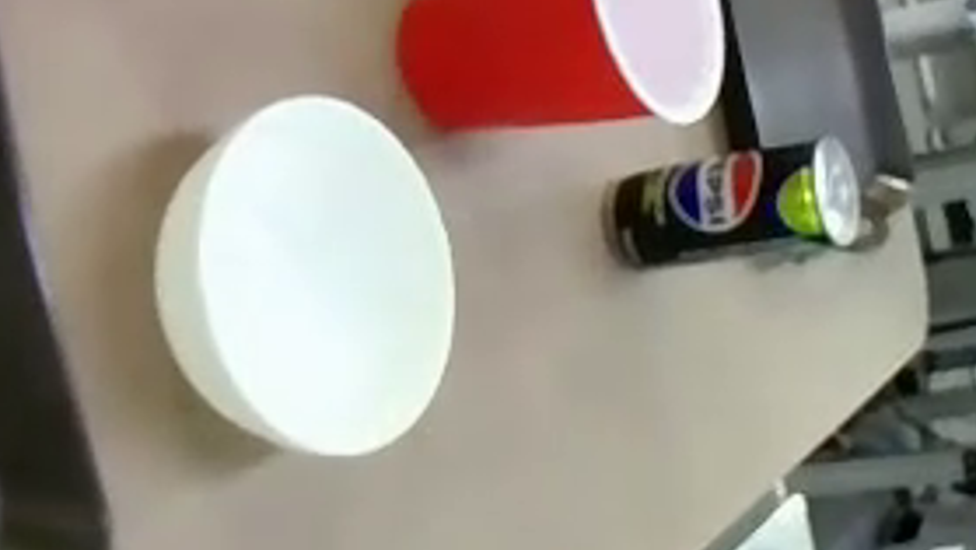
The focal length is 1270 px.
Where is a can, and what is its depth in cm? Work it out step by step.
Position in the image: (785, 197)
Opposite edges: (606, 224), (859, 188)
Span in the image = sqrt((859 - 606)^2 + (224 - 188)^2) = 256 px
Real span: about 12.4 cm
Distance from the camera = focal length * real span / span in the image = 1270 * 12.4 / 256 = 61.5 cm
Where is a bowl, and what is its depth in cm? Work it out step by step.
Position in the image: (302, 232)
Opposite edges: (306, 99), (306, 450)
Span in the image = 450 - 99 = 351 px
Real span: about 10.8 cm
Distance from the camera = focal length * real span / span in the image = 1270 * 10.8 / 351 = 39.1 cm
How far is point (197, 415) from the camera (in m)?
0.391
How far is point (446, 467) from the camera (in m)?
0.495
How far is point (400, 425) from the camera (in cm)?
39.7
